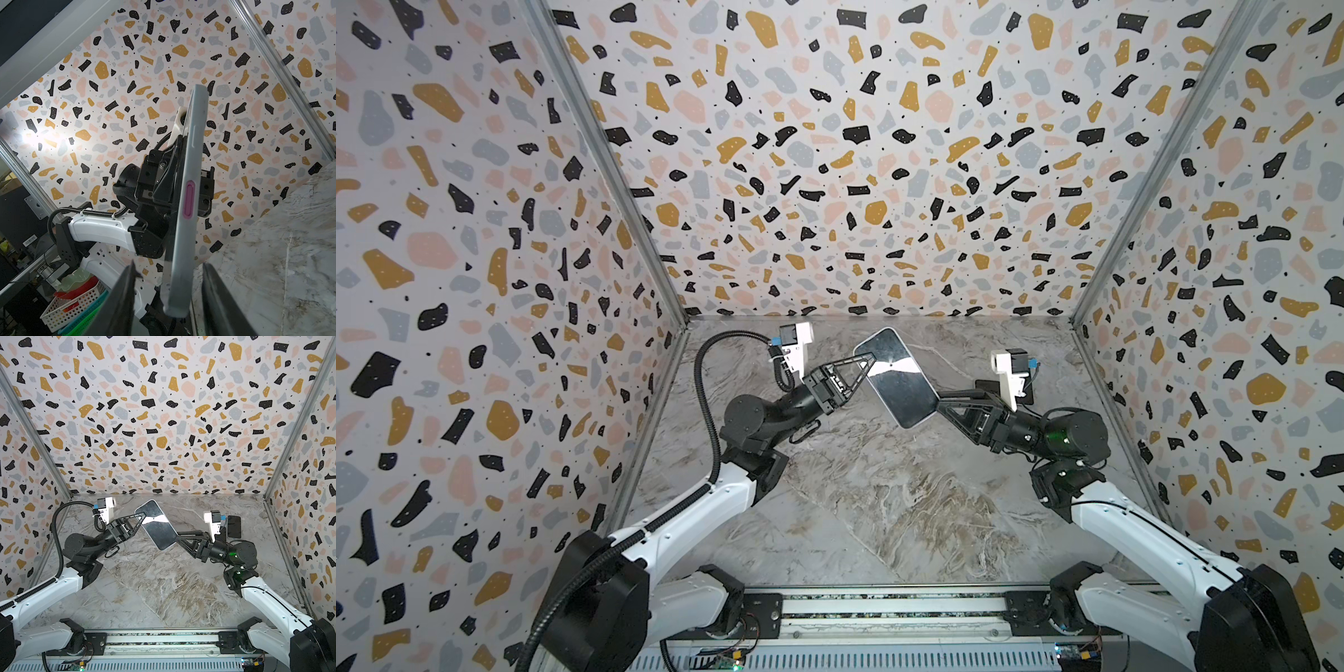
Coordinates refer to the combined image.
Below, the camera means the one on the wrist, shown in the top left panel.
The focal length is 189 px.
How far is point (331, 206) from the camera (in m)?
0.540
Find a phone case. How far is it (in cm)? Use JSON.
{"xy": [188, 204], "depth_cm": 10.1}
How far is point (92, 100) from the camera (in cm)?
76.8
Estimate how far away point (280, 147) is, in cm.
76.5
